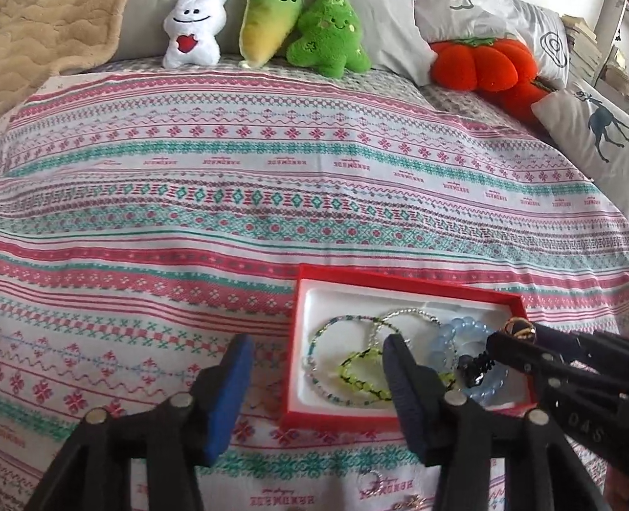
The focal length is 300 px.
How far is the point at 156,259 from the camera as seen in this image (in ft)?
0.710

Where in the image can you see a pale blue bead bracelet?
(456, 335)

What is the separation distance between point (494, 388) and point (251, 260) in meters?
0.207

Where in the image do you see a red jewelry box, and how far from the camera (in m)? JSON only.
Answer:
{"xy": [329, 421], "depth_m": 0.136}

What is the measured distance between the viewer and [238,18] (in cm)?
42.9

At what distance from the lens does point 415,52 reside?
58.2cm

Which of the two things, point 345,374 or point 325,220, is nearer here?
point 345,374

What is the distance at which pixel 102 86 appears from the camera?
1.024 ft

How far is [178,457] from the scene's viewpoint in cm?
5.2

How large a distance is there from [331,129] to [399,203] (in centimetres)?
12.5

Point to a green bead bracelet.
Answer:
(354, 381)

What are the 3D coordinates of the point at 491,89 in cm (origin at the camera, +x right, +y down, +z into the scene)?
(45.0, -43.0, 58.6)

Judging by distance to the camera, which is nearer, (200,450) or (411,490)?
(200,450)

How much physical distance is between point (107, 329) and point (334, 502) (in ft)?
0.620

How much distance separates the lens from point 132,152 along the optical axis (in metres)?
0.293

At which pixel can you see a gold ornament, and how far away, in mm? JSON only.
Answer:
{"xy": [520, 328], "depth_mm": 166}

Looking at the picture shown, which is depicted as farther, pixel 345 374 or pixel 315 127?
pixel 315 127

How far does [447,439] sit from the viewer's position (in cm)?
6.2

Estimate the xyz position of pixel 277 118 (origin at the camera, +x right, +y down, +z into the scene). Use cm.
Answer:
(-4.6, -16.7, 33.9)

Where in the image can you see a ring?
(370, 484)

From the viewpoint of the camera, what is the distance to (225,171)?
0.284 m

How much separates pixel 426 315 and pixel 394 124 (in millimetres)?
281
